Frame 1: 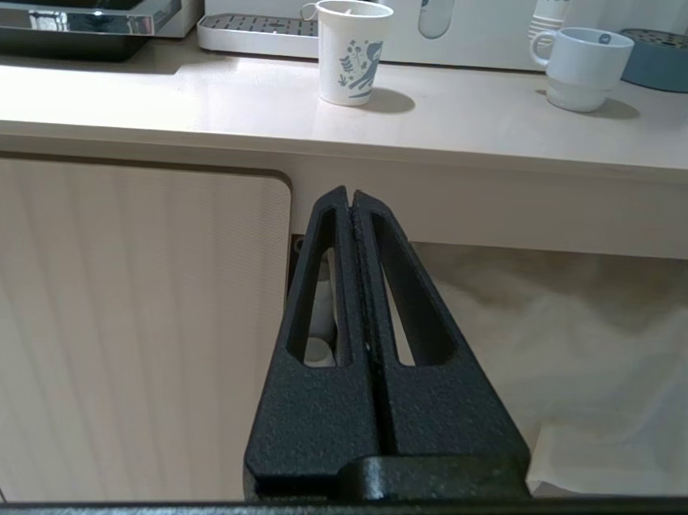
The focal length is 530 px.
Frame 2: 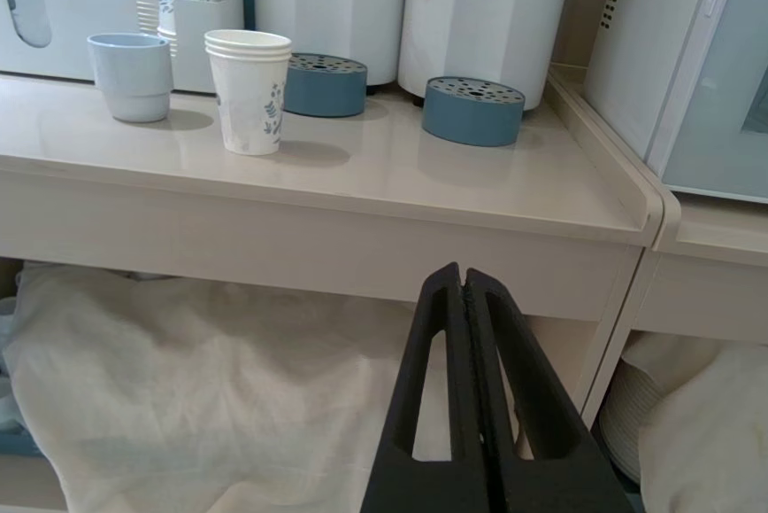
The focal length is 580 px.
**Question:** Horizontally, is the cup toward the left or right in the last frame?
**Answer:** left

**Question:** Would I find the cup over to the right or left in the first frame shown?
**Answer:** right

